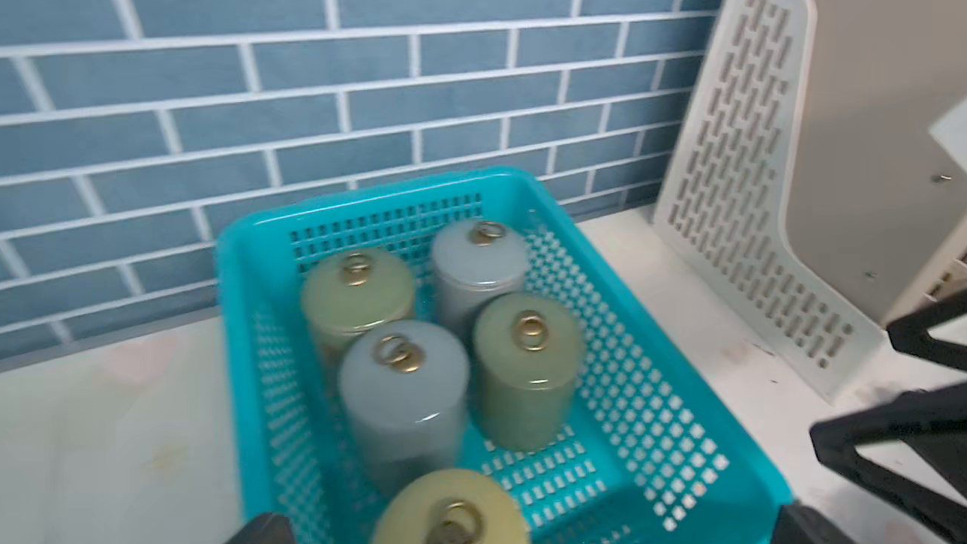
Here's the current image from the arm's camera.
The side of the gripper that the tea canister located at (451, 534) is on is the left.
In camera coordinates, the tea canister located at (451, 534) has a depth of 25 centimetres.
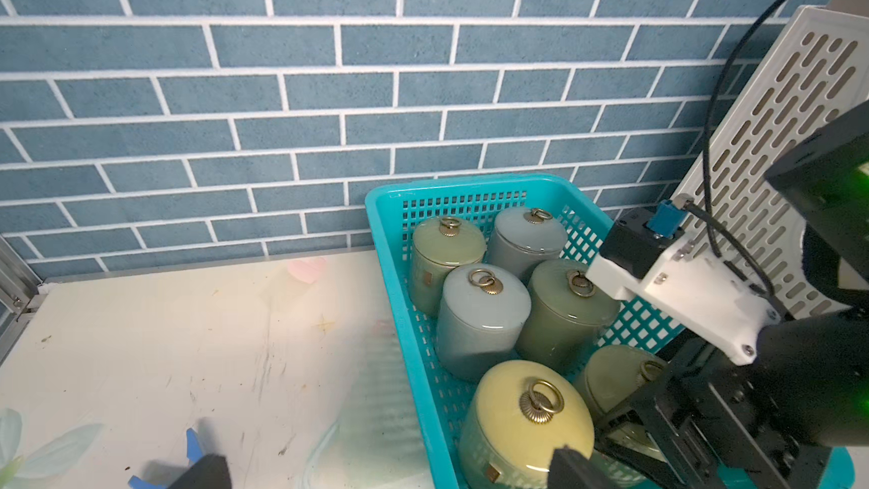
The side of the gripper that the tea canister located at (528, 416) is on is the right.
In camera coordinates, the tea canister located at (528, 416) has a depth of 23 centimetres.
